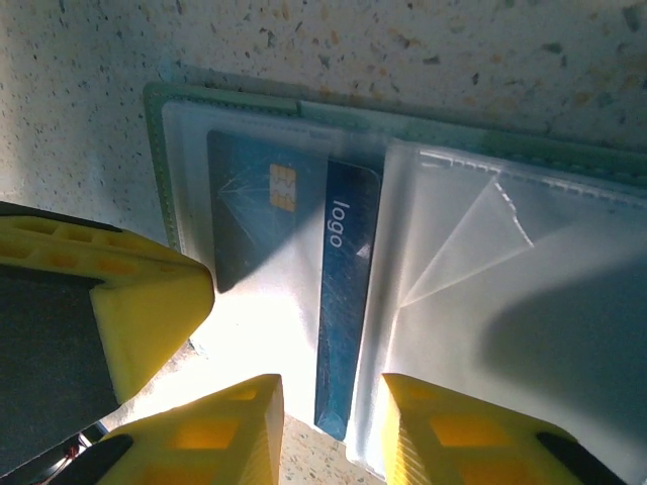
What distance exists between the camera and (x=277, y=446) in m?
0.086

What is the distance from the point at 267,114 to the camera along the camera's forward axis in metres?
0.101

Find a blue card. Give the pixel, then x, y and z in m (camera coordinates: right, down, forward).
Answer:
(344,303), at (0.005, 0.015, 0.106)

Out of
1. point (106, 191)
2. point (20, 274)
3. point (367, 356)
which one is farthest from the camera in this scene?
point (106, 191)

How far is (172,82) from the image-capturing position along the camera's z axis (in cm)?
12.5

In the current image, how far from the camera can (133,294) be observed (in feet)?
0.326

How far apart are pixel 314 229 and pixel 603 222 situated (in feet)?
0.201

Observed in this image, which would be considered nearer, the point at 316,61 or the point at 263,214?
the point at 316,61

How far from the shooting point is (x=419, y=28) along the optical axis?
75mm

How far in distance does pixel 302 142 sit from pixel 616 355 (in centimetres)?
7.8

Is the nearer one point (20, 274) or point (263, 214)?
point (20, 274)

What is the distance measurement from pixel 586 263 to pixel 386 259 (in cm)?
4.0

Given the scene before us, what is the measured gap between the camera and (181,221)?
0.137 meters

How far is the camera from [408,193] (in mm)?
85

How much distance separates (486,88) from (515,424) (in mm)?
59

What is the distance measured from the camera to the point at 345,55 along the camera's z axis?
0.086 meters

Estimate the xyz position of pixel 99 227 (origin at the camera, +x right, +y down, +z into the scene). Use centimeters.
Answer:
(-7.4, -0.6, 12.9)

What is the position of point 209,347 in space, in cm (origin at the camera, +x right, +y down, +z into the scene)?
(-4.7, 4.1, 16.2)
